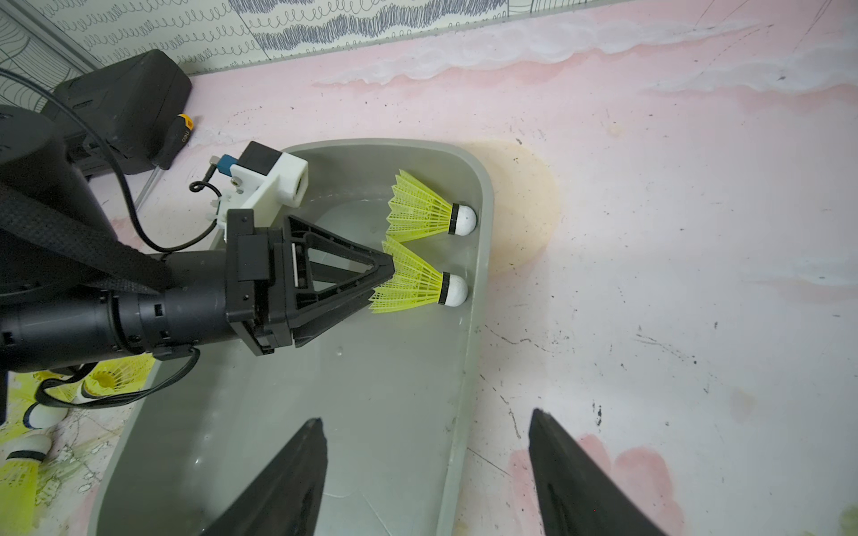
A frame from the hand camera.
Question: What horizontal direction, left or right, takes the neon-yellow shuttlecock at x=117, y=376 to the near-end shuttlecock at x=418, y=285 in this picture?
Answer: right

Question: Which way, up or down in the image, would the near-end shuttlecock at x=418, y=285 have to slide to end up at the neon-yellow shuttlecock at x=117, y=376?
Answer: down

